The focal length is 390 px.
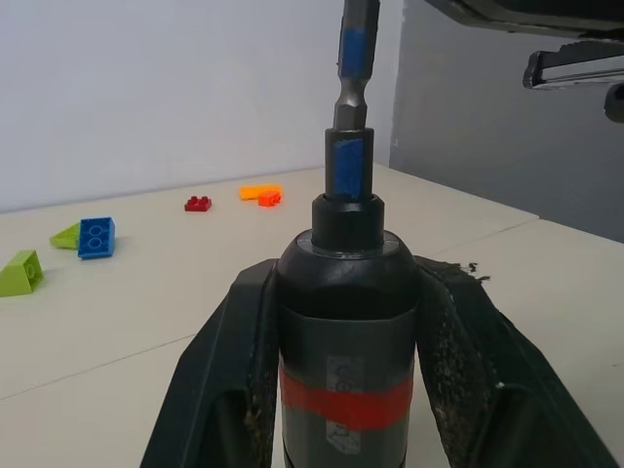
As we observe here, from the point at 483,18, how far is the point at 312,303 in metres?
0.069

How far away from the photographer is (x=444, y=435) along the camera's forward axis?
75 millimetres

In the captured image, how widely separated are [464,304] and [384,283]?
16 mm

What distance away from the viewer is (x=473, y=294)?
0.240 feet

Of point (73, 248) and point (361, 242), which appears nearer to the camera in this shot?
point (361, 242)

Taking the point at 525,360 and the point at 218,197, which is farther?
the point at 218,197

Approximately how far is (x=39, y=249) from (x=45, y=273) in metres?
0.066

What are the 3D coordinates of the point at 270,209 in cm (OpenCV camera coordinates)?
(-5.9, -3.9, 55.6)

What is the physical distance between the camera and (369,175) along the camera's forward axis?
8.1cm

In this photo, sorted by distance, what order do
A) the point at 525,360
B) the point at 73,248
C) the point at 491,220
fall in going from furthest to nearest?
the point at 491,220 → the point at 73,248 → the point at 525,360

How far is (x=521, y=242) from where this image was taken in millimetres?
471

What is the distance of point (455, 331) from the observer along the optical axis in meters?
0.068

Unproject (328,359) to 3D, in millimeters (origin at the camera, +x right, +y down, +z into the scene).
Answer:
(3, 26, 81)

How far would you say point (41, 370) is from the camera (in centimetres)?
25.4

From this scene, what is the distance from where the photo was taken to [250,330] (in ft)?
0.221

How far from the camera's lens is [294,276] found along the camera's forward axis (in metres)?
0.082

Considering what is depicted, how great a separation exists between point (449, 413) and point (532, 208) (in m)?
0.652

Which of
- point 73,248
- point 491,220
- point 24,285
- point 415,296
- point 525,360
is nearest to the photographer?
point 525,360

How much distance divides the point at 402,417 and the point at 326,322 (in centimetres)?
3.3

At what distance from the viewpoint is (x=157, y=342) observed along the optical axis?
0.924ft

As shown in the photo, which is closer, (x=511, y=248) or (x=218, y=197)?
(x=511, y=248)

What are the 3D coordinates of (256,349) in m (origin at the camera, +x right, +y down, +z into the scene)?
(-0.009, 0.019, 0.065)
